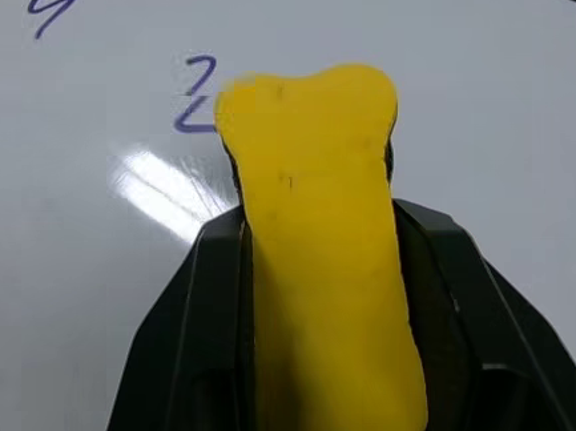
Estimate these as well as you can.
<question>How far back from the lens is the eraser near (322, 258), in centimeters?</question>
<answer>The camera is 8.6 centimeters from the eraser near (322, 258).</answer>
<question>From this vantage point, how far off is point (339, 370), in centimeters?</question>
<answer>8.2 centimeters.</answer>
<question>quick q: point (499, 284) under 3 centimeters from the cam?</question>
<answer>no</answer>
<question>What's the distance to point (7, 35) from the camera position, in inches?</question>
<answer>It's about 7.3 inches away.</answer>
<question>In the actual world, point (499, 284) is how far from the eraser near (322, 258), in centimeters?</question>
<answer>About 2.7 centimeters, straight-line.</answer>
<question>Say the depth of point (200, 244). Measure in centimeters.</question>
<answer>The camera is 8.3 centimeters from point (200, 244).</answer>
